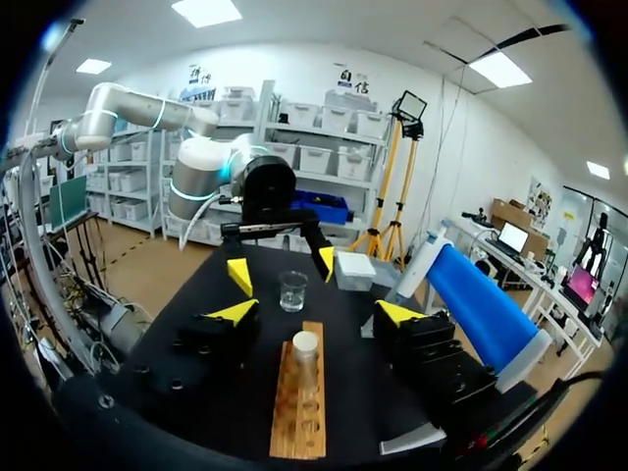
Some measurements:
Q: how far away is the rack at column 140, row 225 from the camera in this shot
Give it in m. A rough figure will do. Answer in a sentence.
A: I'd estimate 2.0 meters.
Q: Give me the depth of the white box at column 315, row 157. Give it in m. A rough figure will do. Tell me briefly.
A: Estimated at 1.8 meters.
